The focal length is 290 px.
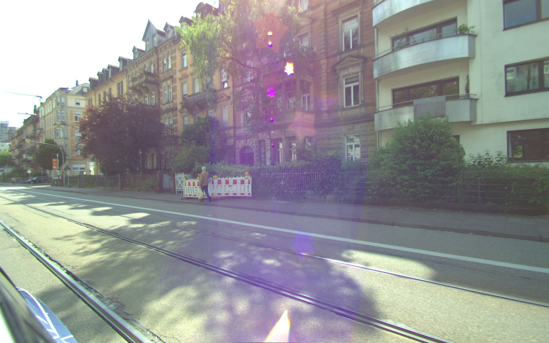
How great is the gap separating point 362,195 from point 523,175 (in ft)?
16.4

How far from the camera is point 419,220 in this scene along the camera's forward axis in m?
7.81

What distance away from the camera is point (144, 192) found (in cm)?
2269

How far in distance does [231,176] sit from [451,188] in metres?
10.8

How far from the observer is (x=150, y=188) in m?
23.0

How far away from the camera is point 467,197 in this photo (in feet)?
30.1

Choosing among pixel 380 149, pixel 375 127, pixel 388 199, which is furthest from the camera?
pixel 375 127

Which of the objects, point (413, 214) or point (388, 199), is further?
point (388, 199)

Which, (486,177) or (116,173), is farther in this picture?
(116,173)

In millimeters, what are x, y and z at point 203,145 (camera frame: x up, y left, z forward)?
(2386, 6513, 27985)

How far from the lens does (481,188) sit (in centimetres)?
888

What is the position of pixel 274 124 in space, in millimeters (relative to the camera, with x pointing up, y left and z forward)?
(2617, -265, 16735)

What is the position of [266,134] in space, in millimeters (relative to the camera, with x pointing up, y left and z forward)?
(2206, 264, 17815)

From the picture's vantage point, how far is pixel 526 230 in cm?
627

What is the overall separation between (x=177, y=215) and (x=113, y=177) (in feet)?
70.7

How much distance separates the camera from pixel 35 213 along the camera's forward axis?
11.9 m

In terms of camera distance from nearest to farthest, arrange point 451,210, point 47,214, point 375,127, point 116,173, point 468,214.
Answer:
point 468,214 < point 451,210 < point 47,214 < point 375,127 < point 116,173

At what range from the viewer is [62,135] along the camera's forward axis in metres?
63.6

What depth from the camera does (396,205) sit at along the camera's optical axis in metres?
10.4

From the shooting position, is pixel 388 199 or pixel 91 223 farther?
pixel 388 199

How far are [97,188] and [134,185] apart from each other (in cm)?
873

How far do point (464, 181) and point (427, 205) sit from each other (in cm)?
133

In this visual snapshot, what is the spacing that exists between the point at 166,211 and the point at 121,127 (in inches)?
646
